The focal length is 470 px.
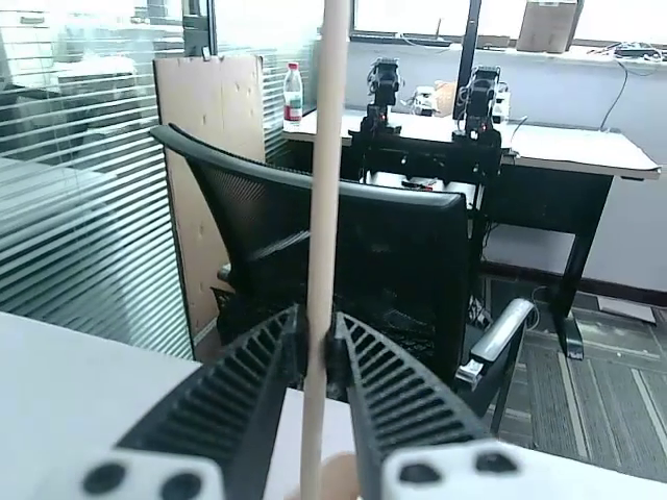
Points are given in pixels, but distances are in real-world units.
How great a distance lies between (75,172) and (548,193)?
150.5 centimetres

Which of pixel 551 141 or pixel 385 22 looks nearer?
pixel 551 141

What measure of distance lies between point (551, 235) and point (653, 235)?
0.365 meters

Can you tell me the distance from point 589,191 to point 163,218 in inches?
55.53

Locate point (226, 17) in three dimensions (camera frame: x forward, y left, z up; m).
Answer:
(1.147, 0.245, 0.546)

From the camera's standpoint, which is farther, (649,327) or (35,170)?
(649,327)

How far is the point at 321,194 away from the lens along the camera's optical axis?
12.9 cm

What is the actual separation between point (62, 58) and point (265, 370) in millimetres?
826

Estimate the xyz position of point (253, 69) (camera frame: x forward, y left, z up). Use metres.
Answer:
(1.183, 0.185, 0.435)

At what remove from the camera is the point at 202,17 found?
1068 millimetres

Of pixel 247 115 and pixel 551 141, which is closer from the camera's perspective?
pixel 247 115

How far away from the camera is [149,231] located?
0.977 m

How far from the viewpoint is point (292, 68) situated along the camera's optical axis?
1.462m

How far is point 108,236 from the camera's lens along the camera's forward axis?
34.63 inches

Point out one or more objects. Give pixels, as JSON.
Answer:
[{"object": "chair", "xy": [344, 239]}]

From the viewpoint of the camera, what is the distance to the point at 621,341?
1.783m

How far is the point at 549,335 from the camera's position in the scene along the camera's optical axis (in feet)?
5.899

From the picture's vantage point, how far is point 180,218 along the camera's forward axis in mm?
916
